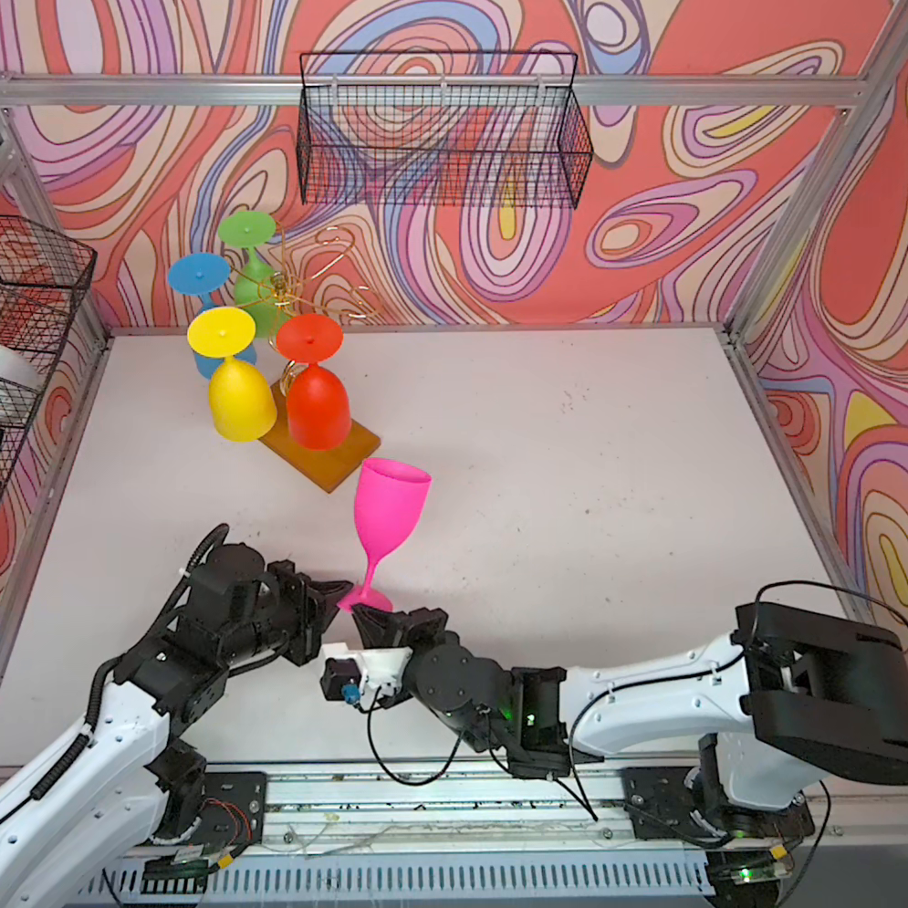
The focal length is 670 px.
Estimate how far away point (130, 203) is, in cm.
107.8
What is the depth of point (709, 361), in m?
1.22
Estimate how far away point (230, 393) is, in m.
0.82
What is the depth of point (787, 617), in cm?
47.5
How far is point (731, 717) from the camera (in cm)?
46.3
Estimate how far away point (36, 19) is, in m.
0.86
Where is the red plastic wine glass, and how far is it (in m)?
(318, 414), 0.846 m
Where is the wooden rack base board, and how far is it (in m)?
(330, 468), 1.027 m
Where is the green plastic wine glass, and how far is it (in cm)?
(255, 289), 83.8 cm
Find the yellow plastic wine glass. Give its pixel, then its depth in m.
(243, 405), 0.828 m
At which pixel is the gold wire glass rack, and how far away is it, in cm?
(282, 295), 83.8 cm
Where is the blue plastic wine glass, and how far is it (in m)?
(201, 275), 0.824 m
